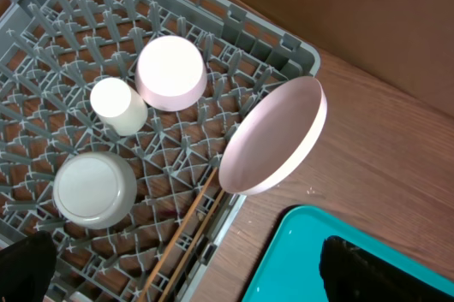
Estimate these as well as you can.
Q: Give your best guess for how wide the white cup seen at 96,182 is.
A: 112 mm
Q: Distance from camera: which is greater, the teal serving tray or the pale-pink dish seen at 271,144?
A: the teal serving tray
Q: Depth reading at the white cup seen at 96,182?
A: 377 mm
